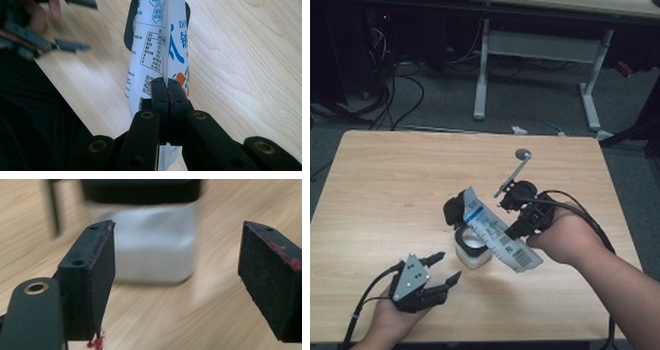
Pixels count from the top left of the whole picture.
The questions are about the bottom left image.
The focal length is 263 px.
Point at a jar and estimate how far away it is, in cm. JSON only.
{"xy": [147, 231], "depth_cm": 15.7}
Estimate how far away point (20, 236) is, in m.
0.23
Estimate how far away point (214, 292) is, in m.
0.18
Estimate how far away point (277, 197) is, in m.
0.27
